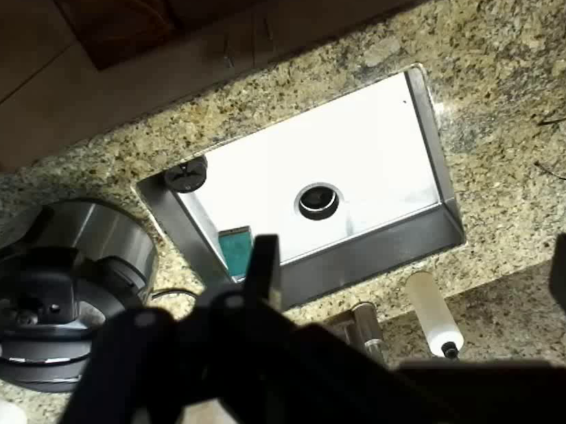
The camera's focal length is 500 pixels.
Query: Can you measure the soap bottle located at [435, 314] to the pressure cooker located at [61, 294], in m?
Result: Estimated: 0.622 m.
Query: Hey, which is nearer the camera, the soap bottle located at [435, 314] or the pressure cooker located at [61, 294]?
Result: The pressure cooker.
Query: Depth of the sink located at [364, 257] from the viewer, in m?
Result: That's 1.087 m.
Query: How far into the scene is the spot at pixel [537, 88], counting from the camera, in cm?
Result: The camera is 82.2 cm from the spot at pixel [537, 88].
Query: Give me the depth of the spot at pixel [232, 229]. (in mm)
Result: I'd say 1132 mm.
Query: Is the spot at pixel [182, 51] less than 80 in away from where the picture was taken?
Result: Yes.
